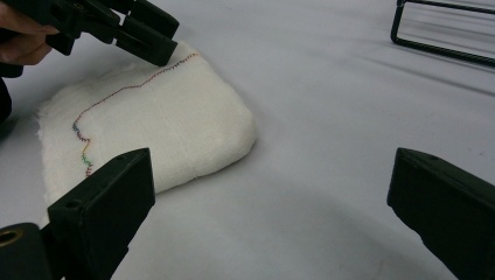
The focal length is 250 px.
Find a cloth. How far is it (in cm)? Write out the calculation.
Location: (167, 109)
Endpoints: (44, 167), (234, 92)
Apparent span = √((234 − 44)² + (167 − 92)²) = 204 px
Physical span ≈ 15.6 cm
Depth = focal length × physical span / apparent span = 250 × 15.6 / 204 = 19.1 cm
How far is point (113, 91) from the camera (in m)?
0.217
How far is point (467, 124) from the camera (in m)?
0.143
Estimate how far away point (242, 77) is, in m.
0.206
